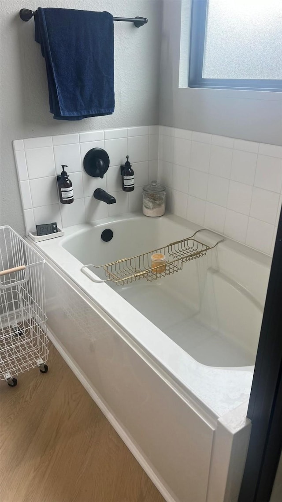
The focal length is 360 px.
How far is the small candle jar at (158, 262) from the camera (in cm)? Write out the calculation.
Edges: (158, 253), (158, 273)
Physical size ≈ 9.5 cm
Apparent size = 273 − 253 = 20 px
Distance = focal length × physical size ÷ apparent size = 360 × 9.5 ÷ 20 = 171.0 cm
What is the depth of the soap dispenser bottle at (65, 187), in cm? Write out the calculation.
Edges: (62, 164), (67, 204)
Physical size ≈ 21.1 cm
Apparent size = √((67 − 62)² + (204 − 164)²) = 40 px
Distance = focal length × physical size ÷ apparent size = 360 × 21.1 ÷ 40 = 189.9 cm
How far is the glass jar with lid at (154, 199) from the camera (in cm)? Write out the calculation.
Edges: (154, 181), (154, 217)
Physical size ≈ 21.9 cm
Apparent size = 217 − 181 = 36 px
Distance = focal length × physical size ÷ apparent size = 360 × 21.9 ÷ 36 = 219.0 cm
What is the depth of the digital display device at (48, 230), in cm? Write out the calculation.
Edges: (36, 230), (57, 227)
Physical size ≈ 11.7 cm
Apparent size = √((57 − 36)² + (230 − 227)²) = 21 px
Distance = focal length × physical size ÷ apparent size = 360 × 11.7 ÷ 21 = 200.6 cm
